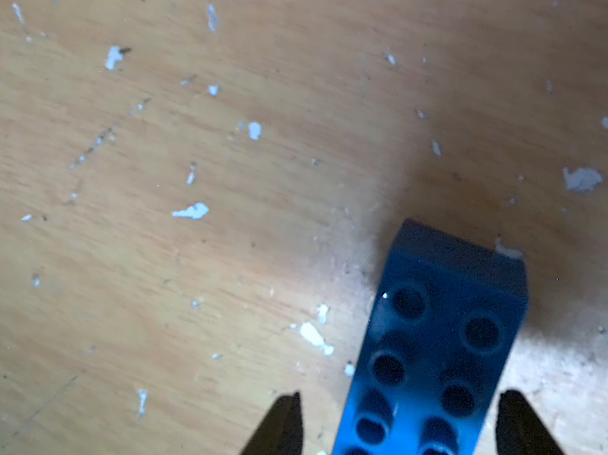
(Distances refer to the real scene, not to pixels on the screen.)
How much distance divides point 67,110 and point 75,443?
10.8 cm

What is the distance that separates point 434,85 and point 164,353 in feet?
0.368

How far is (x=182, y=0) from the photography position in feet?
0.394

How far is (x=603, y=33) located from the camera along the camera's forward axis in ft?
0.280

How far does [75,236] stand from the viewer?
0.158 metres

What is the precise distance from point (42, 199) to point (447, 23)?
13.1 centimetres

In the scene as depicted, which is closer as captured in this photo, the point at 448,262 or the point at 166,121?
the point at 448,262

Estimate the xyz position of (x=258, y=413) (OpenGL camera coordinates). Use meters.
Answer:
(-0.012, -0.051, -0.153)

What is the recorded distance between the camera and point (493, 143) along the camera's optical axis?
0.101 meters

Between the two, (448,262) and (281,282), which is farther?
(281,282)

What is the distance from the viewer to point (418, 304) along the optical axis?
10.0 cm

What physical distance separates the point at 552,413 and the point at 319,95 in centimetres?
9.6

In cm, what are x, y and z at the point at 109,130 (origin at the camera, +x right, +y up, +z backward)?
(-5.3, 2.7, -14.1)

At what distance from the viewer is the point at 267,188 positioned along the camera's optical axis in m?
0.128

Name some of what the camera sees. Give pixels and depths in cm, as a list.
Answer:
- blue brick [431, 317]: 10.0 cm

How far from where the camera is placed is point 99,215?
15.2cm

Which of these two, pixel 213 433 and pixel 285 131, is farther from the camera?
pixel 213 433

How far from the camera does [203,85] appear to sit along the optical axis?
125 millimetres
